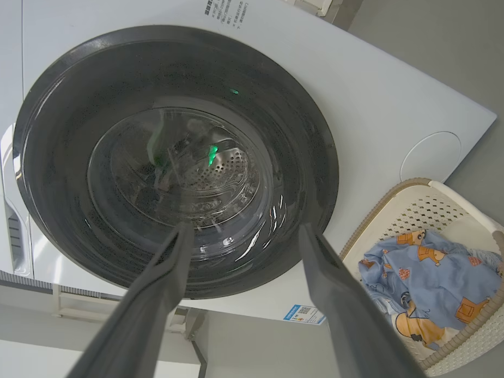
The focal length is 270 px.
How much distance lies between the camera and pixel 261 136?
385 mm

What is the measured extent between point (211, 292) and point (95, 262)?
21.3 centimetres

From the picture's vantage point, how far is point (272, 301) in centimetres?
59.2

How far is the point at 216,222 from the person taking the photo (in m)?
0.502

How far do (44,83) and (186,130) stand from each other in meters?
0.181

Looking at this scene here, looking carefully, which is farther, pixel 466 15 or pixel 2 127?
pixel 466 15

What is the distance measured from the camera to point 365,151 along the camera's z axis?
422 mm

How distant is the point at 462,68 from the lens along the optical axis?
52.8cm

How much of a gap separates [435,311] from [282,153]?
0.989 ft

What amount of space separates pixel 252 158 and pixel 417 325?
0.351 metres

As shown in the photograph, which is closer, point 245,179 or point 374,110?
point 374,110

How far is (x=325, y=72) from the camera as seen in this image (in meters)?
0.349

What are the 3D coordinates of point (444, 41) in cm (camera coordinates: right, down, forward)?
(41.4, -31.8, 58.6)

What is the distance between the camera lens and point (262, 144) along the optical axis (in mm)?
400

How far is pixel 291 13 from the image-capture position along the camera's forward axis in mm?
308

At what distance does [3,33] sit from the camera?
27.8 centimetres

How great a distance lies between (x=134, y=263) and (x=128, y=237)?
0.155 feet

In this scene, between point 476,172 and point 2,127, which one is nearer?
point 2,127

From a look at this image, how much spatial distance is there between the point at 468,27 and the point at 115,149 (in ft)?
2.307

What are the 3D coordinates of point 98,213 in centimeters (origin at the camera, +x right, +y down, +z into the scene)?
(-25.1, 4.1, 42.8)

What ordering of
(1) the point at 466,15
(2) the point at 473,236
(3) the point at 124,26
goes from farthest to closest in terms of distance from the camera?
(1) the point at 466,15
(2) the point at 473,236
(3) the point at 124,26

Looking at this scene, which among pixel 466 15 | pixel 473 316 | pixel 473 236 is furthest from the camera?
pixel 466 15

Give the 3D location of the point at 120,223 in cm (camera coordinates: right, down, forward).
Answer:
(-22.6, 6.0, 45.2)
